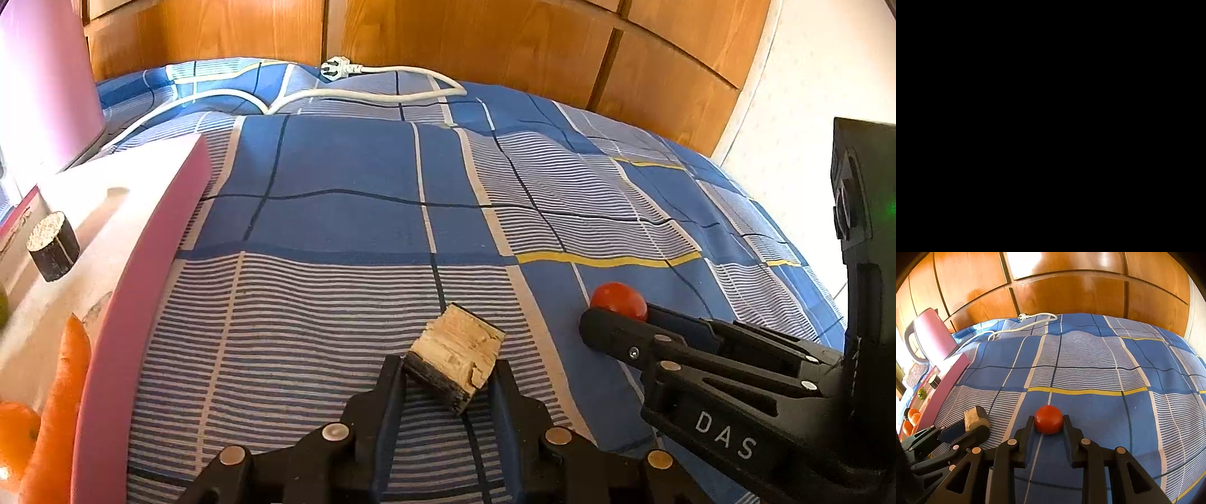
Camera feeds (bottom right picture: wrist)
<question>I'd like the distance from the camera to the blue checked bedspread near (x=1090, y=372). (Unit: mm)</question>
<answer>161 mm.</answer>
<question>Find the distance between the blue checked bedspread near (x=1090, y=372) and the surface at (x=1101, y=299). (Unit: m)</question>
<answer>0.312 m.</answer>
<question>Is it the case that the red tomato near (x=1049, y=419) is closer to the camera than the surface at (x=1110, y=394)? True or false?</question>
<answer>True.</answer>
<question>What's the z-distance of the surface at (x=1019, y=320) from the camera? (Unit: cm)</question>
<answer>37.0 cm.</answer>
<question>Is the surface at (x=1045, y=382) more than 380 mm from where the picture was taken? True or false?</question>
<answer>False.</answer>
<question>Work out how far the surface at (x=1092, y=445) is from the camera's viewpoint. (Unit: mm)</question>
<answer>72 mm.</answer>
